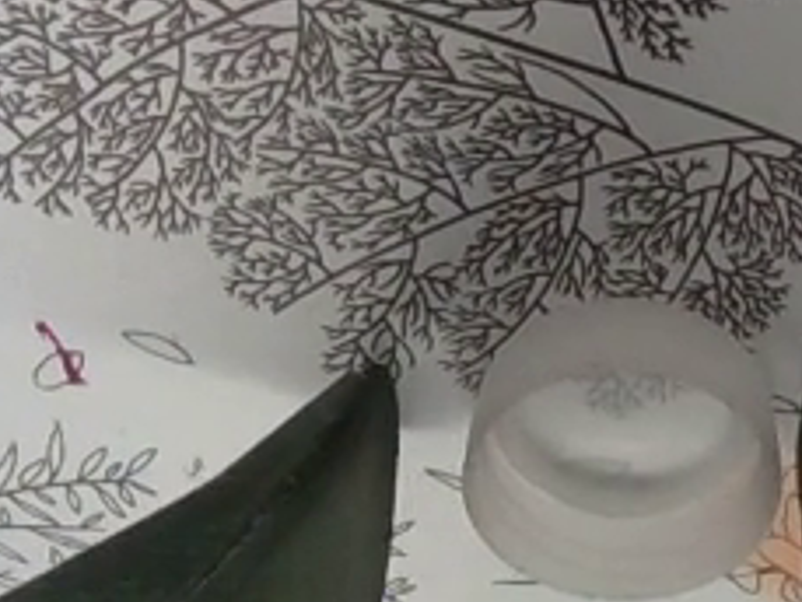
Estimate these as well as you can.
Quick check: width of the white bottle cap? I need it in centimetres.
approximately 3.3 cm
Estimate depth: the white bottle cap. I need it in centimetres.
approximately 15.0 cm
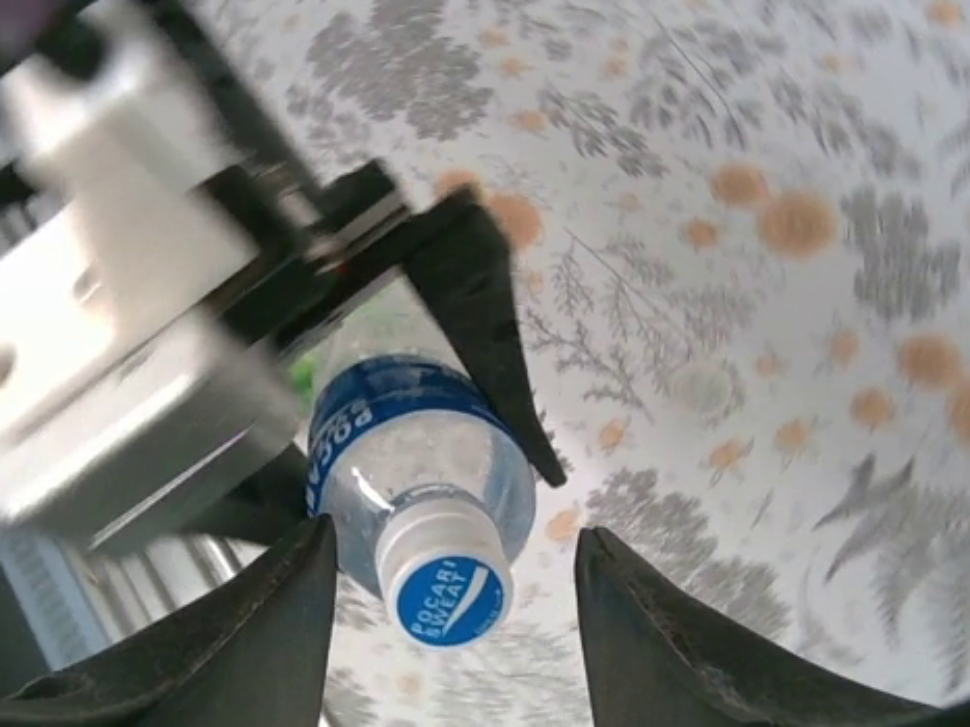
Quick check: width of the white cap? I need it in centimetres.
approximately 2.8 cm
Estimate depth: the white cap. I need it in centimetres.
approximately 18.0 cm
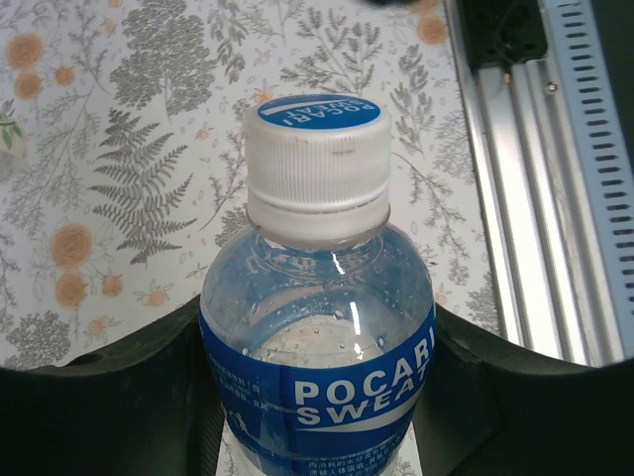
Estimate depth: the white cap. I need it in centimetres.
approximately 6.7 cm
